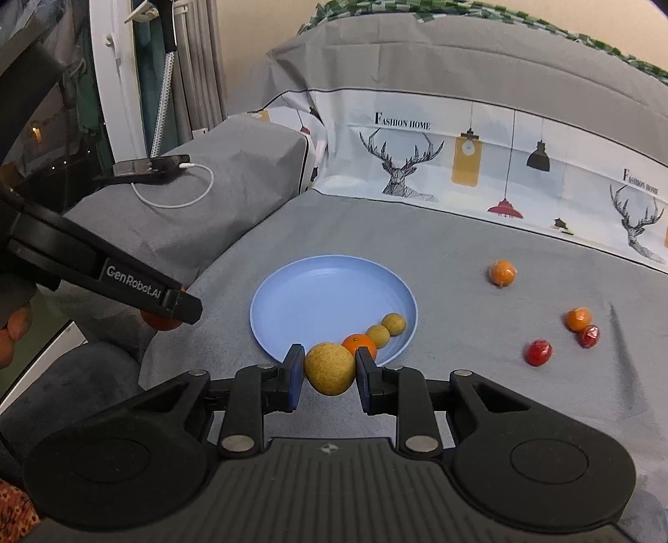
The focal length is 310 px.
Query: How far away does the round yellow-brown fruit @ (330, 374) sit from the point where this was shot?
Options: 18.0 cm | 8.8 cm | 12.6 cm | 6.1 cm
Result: 12.6 cm
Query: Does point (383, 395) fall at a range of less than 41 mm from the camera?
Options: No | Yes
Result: No
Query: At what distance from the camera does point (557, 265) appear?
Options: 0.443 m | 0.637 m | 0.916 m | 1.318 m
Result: 0.443 m
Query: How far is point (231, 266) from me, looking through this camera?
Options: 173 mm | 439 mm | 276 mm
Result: 439 mm
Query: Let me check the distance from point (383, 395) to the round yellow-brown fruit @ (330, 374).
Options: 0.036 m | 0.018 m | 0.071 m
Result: 0.036 m
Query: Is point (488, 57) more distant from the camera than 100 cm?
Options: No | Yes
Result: No
